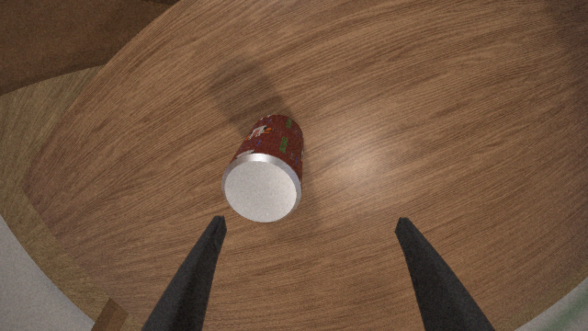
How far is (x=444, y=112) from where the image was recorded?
0.273 m

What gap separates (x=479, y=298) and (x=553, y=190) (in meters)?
0.344

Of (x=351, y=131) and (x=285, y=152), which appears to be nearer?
(x=285, y=152)

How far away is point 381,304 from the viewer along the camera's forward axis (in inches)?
18.09

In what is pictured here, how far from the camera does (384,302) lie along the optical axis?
0.454 metres

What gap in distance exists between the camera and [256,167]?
0.604 ft

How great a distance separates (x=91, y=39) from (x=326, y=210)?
0.926 meters

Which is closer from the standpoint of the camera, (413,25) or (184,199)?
(413,25)

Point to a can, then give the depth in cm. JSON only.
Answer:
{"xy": [266, 171], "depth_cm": 18.5}

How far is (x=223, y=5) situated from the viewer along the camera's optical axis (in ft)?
0.762

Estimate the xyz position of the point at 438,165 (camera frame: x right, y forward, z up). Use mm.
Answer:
(202, 306, 1)

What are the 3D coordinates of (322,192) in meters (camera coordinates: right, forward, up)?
(0.039, 0.335, -0.037)

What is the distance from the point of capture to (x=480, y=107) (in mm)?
264

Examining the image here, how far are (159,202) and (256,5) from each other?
323 millimetres

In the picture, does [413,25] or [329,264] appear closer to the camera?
[413,25]

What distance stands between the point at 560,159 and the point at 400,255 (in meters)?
0.391

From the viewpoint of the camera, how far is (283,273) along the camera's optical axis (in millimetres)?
417

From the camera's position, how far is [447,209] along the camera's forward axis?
1.112 ft
